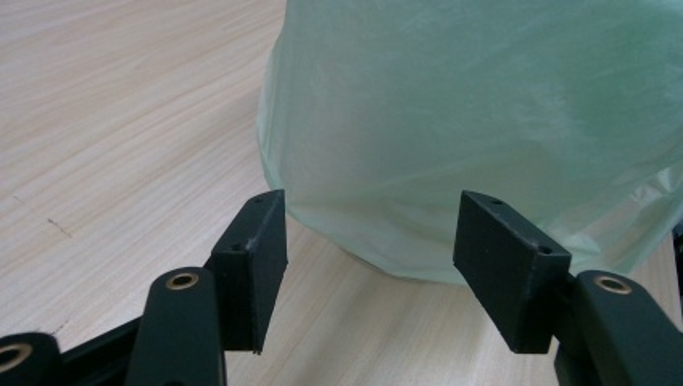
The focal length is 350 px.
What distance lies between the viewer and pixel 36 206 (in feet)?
0.624

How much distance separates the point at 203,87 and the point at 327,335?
0.709ft

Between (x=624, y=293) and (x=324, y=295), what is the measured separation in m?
0.143

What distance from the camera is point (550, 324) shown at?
7.4 cm

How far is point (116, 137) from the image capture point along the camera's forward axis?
23.2 centimetres

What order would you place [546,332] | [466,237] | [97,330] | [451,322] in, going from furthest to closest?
1. [451,322]
2. [97,330]
3. [466,237]
4. [546,332]

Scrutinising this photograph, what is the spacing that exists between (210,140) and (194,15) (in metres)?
0.187

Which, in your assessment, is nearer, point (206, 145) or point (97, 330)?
point (97, 330)

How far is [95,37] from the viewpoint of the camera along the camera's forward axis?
0.981 ft

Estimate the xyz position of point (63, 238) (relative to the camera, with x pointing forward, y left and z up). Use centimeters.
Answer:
(18.2, 14.6, -2.4)

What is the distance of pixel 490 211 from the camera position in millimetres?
89

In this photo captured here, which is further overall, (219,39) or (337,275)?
(219,39)

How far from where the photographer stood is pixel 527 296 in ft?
0.242

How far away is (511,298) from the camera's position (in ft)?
0.257

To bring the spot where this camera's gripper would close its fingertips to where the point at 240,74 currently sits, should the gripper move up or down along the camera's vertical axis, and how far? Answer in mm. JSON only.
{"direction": "up", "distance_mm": 110}

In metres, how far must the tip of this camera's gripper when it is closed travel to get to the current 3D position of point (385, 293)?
0.095

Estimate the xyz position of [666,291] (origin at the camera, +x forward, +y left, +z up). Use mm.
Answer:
(228, -212, -65)

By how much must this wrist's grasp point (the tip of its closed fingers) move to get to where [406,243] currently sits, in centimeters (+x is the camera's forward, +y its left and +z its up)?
(7.7, -2.6, -2.0)

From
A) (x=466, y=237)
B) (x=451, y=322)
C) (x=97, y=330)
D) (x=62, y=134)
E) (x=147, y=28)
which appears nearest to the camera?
(x=466, y=237)

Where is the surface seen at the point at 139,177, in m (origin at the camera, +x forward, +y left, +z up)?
(0.214, 0.125, 0.010)

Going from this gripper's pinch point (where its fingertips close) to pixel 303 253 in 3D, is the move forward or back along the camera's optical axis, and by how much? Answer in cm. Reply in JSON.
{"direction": "forward", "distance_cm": 8.8}

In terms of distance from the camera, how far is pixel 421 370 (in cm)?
17.1

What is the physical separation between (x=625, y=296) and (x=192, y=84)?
11.72 inches

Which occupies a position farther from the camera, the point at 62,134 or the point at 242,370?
the point at 62,134

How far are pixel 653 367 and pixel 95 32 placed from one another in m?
0.399

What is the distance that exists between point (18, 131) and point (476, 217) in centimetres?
27.8

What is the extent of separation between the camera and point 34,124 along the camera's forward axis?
22.7cm
